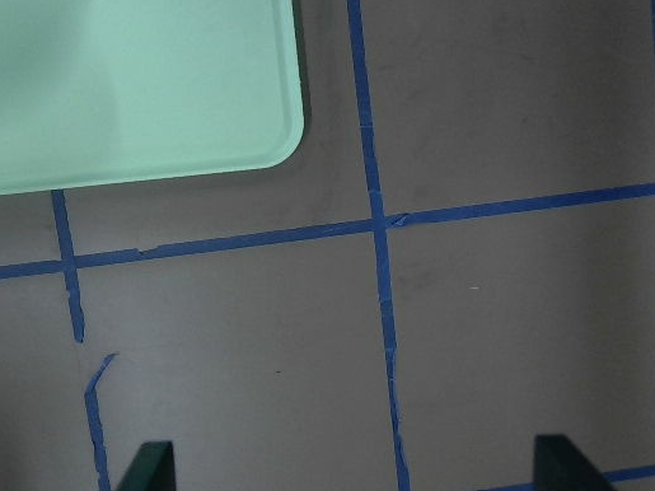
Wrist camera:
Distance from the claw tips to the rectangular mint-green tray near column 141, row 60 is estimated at 37 centimetres.
